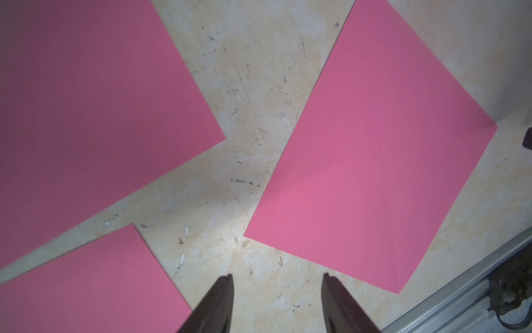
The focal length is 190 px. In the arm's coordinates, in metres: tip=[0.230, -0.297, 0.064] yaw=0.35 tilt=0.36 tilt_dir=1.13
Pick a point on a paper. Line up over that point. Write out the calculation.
Paper: pixel (392, 135)
Spot straight below the gripper: (253, 228)
Error right in the image ≈ 0.120 m
Error up in the image ≈ 0.065 m
Image right, in the arm's axes = (cos(yaw), sin(yaw)) = (cos(0.35), sin(0.35)) = (0.939, 0.343)
Image up, in the arm's axes = (-sin(yaw), cos(yaw)) = (-0.343, 0.939)
Move = error right × image right + error up × image up = 0.120 × (0.939, 0.343) + 0.065 × (-0.343, 0.939) = (0.090, 0.102) m
Goal = tip + move = (0.230, -0.297) + (0.090, 0.102) = (0.320, -0.195) m
Distance to move = √(0.090² + 0.102²) = 0.136 m
Lined up before the move (within 0.02 m)? 0.136 ≥ 0.02, so no
